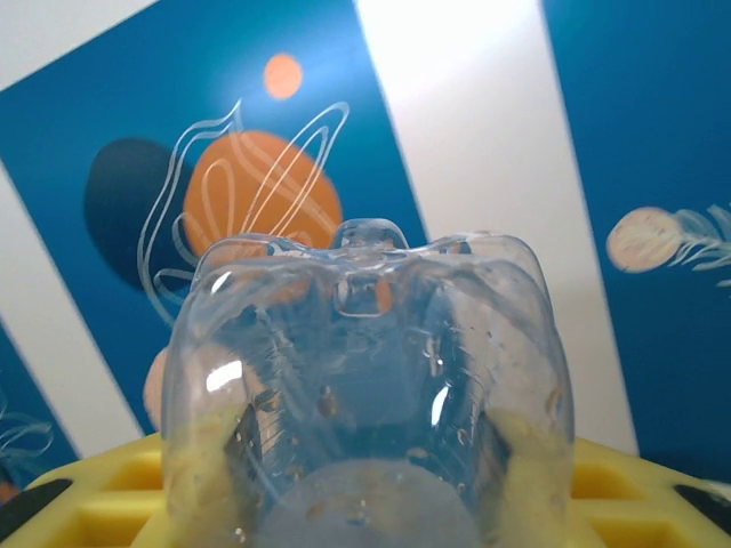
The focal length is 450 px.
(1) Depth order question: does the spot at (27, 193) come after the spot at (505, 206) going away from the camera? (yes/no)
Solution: yes
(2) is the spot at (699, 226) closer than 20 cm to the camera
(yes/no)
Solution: no
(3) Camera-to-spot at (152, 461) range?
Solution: around 7.3 cm
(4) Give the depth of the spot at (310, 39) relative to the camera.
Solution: around 35.9 cm
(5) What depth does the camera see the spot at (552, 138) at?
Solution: around 33.7 cm
